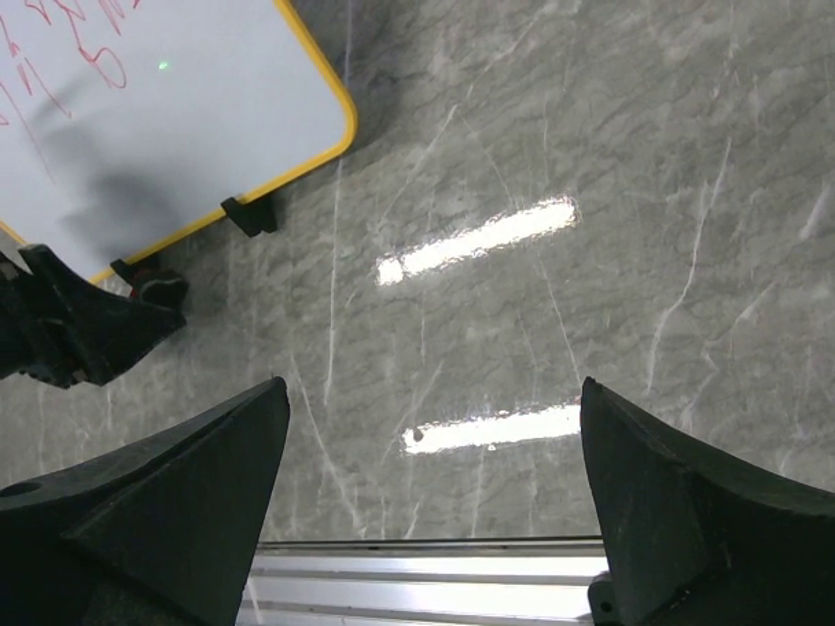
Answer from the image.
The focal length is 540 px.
The distance from the fingertips to the metal rail at x=412, y=589 is 11 inches.
